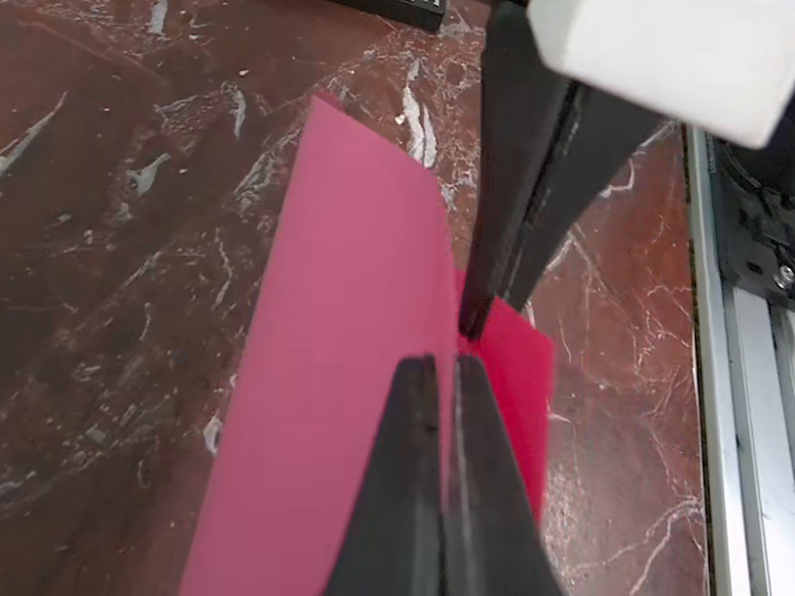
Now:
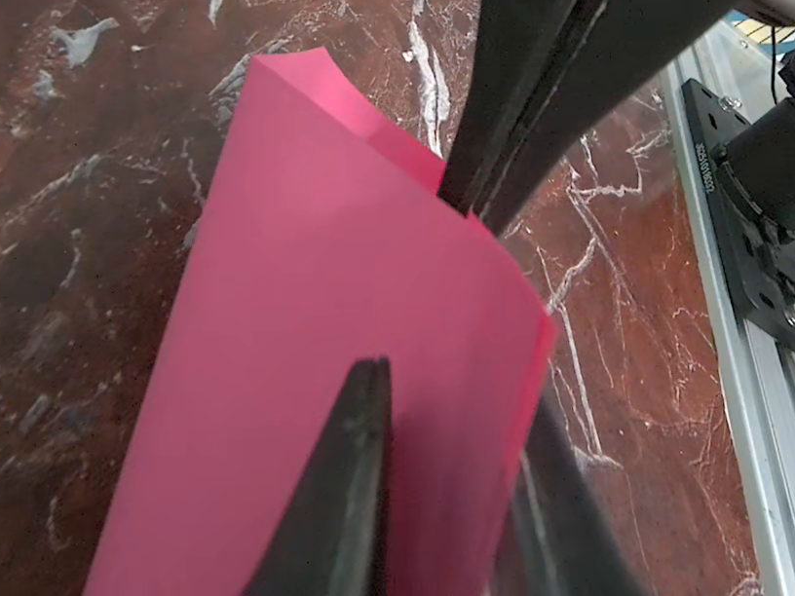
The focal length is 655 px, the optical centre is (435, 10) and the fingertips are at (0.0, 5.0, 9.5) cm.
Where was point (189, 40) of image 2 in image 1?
[220, 154]
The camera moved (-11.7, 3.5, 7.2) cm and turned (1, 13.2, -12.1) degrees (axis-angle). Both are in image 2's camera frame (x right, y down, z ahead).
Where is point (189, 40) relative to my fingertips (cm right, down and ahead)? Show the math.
Same point in image 1: (220, 154)
Lens distortion: small
Corrected for the turn = (220, 154) rotated by (-1, -13.2, 12.1) degrees = (4, 112)
Disparity in x = 4 - 189 = -185 px
Pixels from centre = 4 - 435 = -431 px
Depth = (focal length * move right - pixels from centre * move ahead) / disparity = (655 * (-11.7) - (-431) * 7.2) / (-185) = (-7663.5 - (-3103.2)) / (-185) = -4560.3 / (-185) = 24.7 cm
Right of the camera = (x - centre x) * depth / focal length = (189 - 435) * 24.7 / 655 = -9.3 cm
Down from the camera = (y - centre y) * depth / focal length = (40 - 10) * 24.7 / 655 = 1.1 cm
From the fingertips = (right, down, depth) - fingertips = (-9.3, 1.1, 24.7) - (0.0, 5.0, 9.5) = (-9.3, -3.9, 15.2) cm
Between the fingers? no
